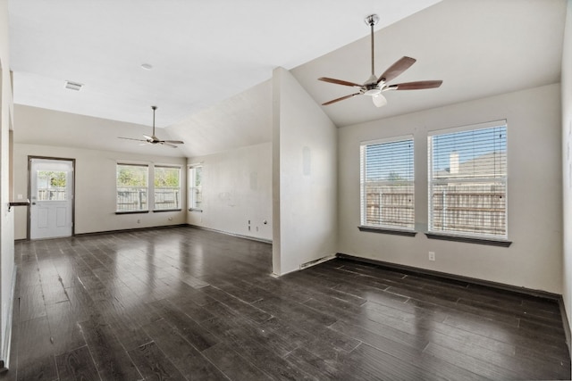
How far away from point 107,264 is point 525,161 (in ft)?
21.1

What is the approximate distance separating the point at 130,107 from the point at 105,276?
366cm

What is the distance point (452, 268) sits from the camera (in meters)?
3.76

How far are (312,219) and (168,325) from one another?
2.65 metres

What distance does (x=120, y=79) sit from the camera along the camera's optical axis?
4324mm

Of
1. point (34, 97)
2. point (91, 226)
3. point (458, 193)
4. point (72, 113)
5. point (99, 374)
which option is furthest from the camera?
point (91, 226)

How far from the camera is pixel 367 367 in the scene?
195 centimetres

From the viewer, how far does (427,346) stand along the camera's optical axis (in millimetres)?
2191

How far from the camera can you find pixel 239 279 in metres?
3.84

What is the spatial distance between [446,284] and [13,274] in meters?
6.13

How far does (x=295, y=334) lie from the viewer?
239 cm

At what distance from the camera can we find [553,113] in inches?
120

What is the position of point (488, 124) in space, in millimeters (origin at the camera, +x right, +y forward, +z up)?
(2683, 3482, 877)

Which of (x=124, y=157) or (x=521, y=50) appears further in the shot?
(x=124, y=157)

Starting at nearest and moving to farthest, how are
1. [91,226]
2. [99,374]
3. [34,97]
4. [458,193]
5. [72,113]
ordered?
1. [99,374]
2. [458,193]
3. [34,97]
4. [72,113]
5. [91,226]

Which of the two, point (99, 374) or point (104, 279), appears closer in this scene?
point (99, 374)

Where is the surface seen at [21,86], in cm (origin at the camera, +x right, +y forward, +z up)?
(-454, 450, 179)

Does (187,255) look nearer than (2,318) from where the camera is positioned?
No

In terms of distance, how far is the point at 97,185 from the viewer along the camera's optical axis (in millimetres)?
7746

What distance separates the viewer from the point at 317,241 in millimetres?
4625

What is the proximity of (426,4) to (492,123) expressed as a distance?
185 cm

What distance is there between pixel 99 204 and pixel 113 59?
5.63 meters

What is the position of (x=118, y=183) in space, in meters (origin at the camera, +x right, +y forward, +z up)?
(-5.22, 8.18, 0.22)
